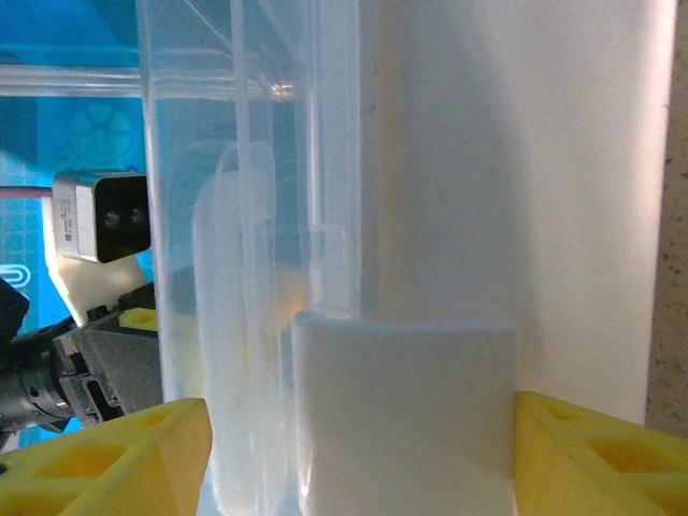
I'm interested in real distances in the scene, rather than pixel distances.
(1) how far between the spot at 314,334 and the spot at 624,435
Solution: 5.7 centimeters
(2) Say how much deeper the spot at 31,132 sits than the spot at 314,334.
Solution: 60.0 centimeters
(3) Determine whether the spot at 624,435 is positioned farther from the camera than the spot at 173,184.
Solution: No
(4) Checking: how far is the spot at 173,184 from the spot at 31,132?
Solution: 75.7 centimeters
(5) Which is further off, the spot at 147,462 or the spot at 656,381?
Solution: The spot at 656,381
(6) How far does the spot at 342,232 lie from the point of view of this shot?
Solution: 9.0 centimeters
